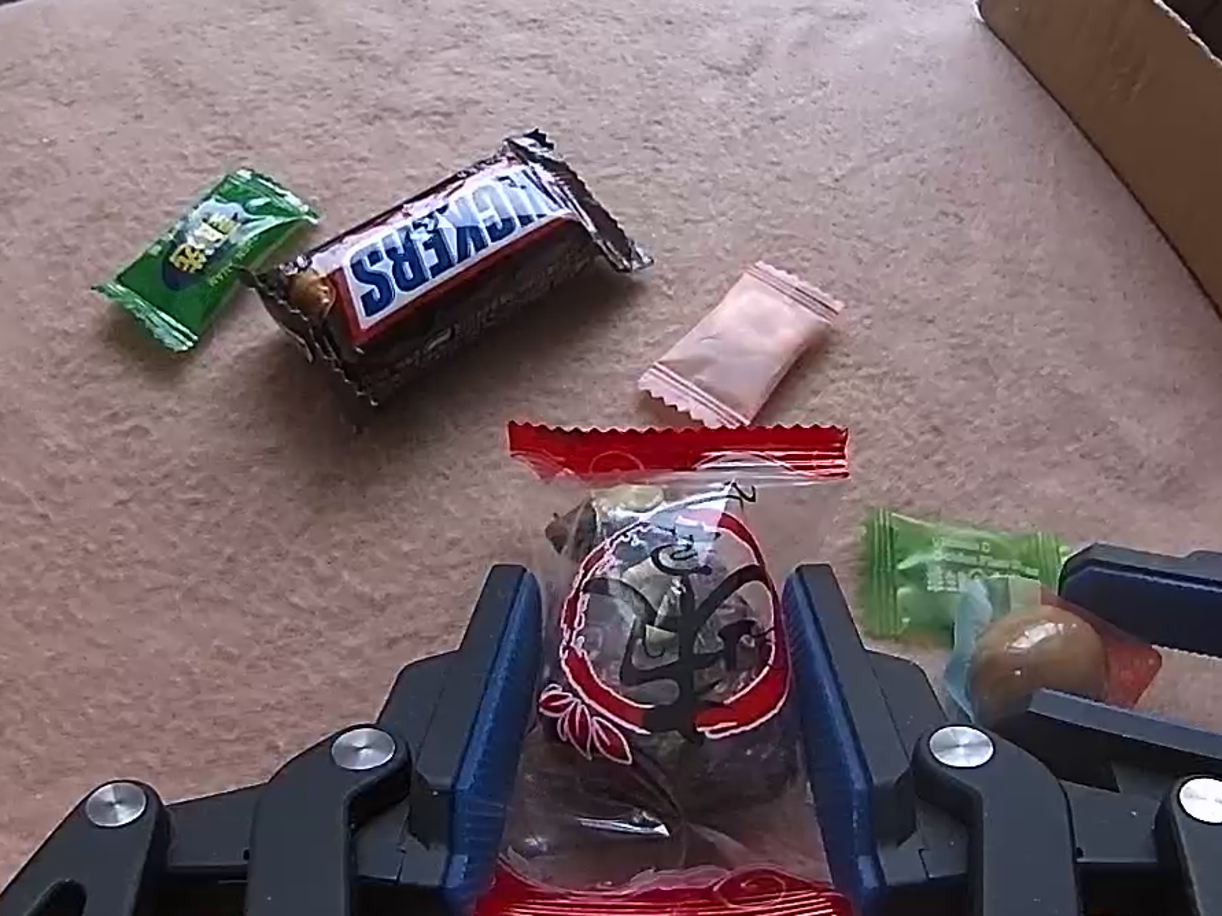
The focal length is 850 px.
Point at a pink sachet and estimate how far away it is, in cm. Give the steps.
Location: (727, 366)
Edge pixels: (706, 317), (781, 379)
Size in the image = sqrt((781 - 706)**2 + (379 - 317)**2) = 97 px
Physical size ~ 2.0 cm
Distance = focal length * physical size / size in the image = 850 * 2.0 / 97 = 17.5 cm
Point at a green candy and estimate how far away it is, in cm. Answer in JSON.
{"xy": [178, 280], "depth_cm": 14.5}
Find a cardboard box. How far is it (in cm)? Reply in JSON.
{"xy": [1176, 63], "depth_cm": 22.0}
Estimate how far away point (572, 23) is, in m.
0.232
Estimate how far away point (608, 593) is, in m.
0.108
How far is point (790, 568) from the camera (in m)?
0.120
